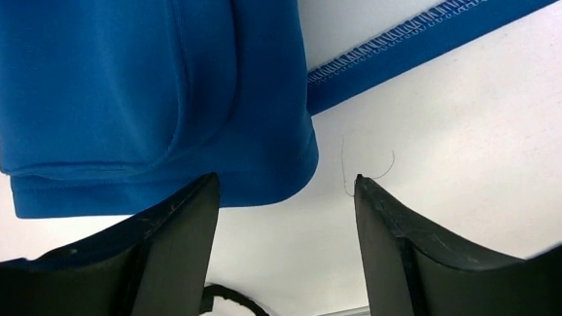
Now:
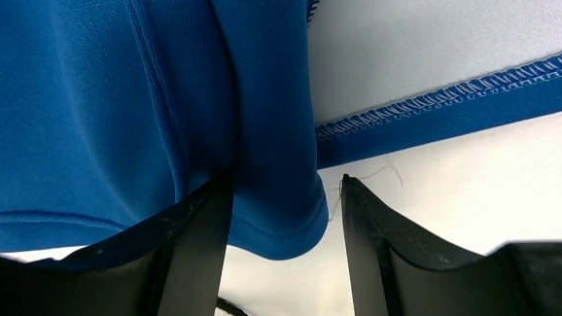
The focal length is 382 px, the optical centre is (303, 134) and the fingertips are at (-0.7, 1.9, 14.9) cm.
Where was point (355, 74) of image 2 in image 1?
[339, 15]
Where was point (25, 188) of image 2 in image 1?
[53, 141]
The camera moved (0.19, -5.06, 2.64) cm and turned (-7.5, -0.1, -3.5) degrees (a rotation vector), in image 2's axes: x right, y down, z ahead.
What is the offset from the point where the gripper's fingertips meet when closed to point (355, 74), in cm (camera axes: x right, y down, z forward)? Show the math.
Match in image 1: (339, 15)
Lens distortion: small
Without the rotation = (339, 15) rotated by (7.5, 0.1, 3.5) degrees = (351, -40)
Disparity in y = -40 - 74 = -114 px
Pixels from centre = -40 - 134 = -174 px
Depth = (focal length * move down - pixels from centre * move ahead) / disparity = (382 * (-5.06) - (-174) * 2.64) / (-114) = (-1932.92 - (-459.36)) / (-114) = -1473.56 / (-114) = 12.9 cm
Right of the camera = (x - centre x) * depth / focal length = (355 - 303) * 12.9 / 382 = 1.8 cm
Down from the camera = (y - centre y) * depth / focal length = (74 - 134) * 12.9 / 382 = -2.0 cm
From the fingertips = (right, down, depth) - fingertips = (1.8, -2.0, 12.9) - (-0.7, 1.9, 14.9) = (2.5, -3.9, -2.0) cm
Between the fingers? no
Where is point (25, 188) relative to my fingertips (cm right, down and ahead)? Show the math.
Match in image 1: (53, 141)
Lens distortion: small
Without the rotation = (53, 141) rotated by (7.5, 0.1, 3.5) degrees = (53, 75)
Disparity in y = 75 - 188 = -113 px
Pixels from centre = 75 - 134 = -59 px
Depth = (focal length * move down - pixels from centre * move ahead) / disparity = (382 * (-5.06) - (-59) * 2.64) / (-113) = (-1932.92 - (-155.76)) / (-113) = -1777.16 / (-113) = 15.7 cm
Right of the camera ≈ -11.6 cm
Down from the camera ≈ 2.2 cm
From the fingertips = (right, down, depth) - fingertips = (-11.6, 2.2, 15.7) - (-0.7, 1.9, 14.9) = (-10.9, 0.3, 0.8) cm
Between the fingers? no
